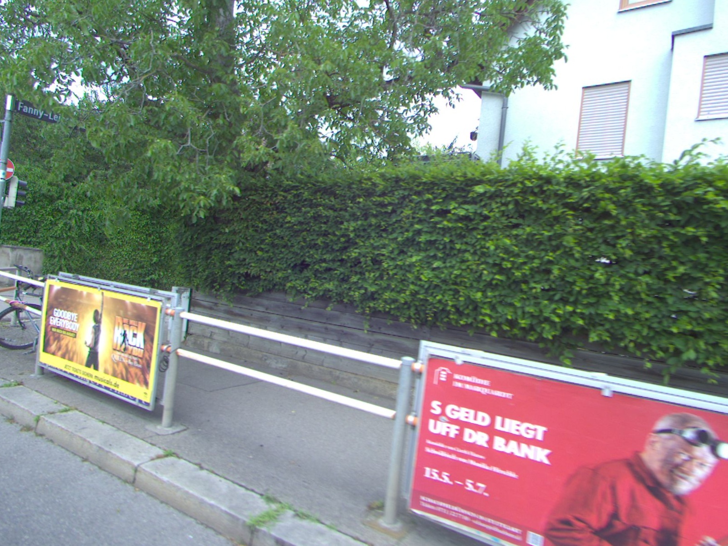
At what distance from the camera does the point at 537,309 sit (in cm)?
445

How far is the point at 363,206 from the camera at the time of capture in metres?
5.41

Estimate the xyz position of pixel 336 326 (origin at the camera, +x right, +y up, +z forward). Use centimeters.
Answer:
(-38, -69, 597)

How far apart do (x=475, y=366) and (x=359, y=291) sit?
5.22ft

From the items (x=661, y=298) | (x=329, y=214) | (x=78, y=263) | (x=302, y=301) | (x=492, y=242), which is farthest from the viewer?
(x=78, y=263)

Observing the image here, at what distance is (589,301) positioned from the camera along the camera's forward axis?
422 centimetres

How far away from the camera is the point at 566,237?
4.35 metres

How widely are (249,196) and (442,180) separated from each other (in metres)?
2.75

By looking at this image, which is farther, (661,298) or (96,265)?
(96,265)

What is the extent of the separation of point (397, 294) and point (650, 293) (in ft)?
8.07

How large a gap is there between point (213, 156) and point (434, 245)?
9.83ft

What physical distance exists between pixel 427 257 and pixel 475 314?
789mm

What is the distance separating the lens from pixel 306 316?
6131mm

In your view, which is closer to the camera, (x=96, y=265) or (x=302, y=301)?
(x=302, y=301)

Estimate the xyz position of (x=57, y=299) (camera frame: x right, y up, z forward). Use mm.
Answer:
(-3085, -258, 4456)

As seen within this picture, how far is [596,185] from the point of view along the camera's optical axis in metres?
4.25

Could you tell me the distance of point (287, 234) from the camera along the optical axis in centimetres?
594

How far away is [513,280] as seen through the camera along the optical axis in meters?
4.60

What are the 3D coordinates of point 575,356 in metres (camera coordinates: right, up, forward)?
(2.14, -0.81, 4.55)

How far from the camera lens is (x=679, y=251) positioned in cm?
394

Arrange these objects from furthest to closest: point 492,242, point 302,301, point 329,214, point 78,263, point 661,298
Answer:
point 78,263, point 302,301, point 329,214, point 492,242, point 661,298

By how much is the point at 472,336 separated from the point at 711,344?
6.76 feet

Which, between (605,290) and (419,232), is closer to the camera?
(605,290)
